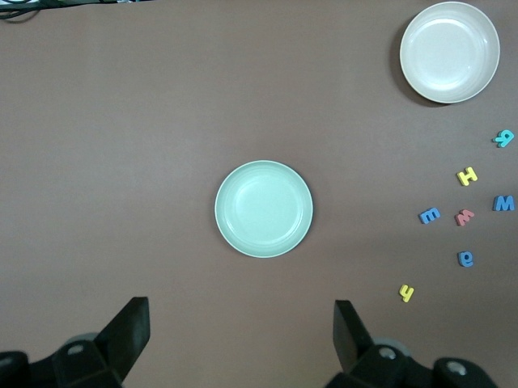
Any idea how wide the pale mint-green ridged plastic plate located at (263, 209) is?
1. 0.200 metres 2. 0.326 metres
1. 0.200 metres
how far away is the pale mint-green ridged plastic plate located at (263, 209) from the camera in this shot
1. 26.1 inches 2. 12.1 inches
1. 26.1 inches
